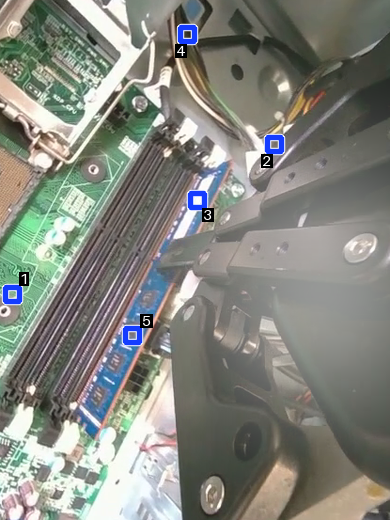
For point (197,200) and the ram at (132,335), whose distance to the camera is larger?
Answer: Point (197,200)
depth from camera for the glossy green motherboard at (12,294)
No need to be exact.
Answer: Around 0.16 m
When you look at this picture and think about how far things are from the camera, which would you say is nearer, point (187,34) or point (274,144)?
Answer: Point (274,144)
